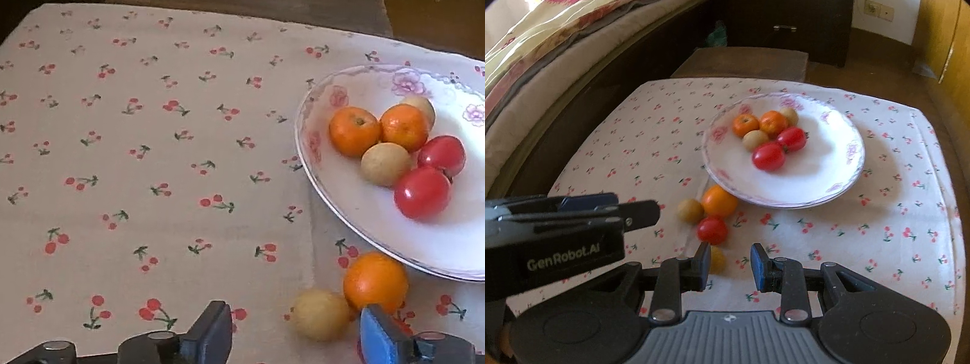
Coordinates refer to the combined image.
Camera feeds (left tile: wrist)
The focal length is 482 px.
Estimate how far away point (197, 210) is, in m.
0.266
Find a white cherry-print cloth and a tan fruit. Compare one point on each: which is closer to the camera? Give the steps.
White cherry-print cloth: pixel (77, 187), depth ~ 25.5 cm
Tan fruit: pixel (322, 314), depth ~ 22.2 cm
Depths: 22.2 < 25.5
Closer to the camera: tan fruit
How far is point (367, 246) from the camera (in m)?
0.277
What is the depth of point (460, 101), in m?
0.350
